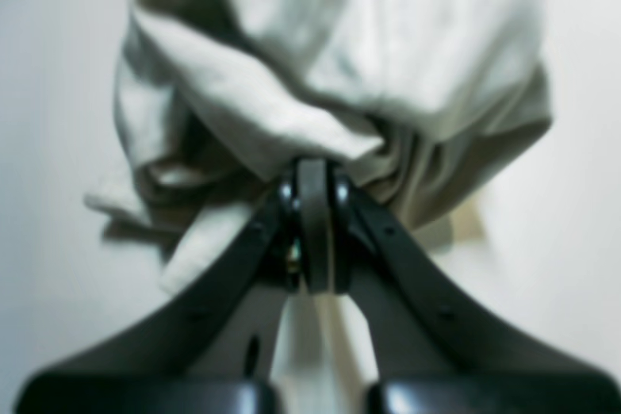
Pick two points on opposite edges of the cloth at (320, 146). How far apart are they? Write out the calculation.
True size ~ 14.4 cm
Edges: (123, 146), (527, 146)
Size in the image = 527 - 123 = 404 px
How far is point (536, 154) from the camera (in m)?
0.152
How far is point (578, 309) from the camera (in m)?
0.125
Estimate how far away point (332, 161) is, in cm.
9.7
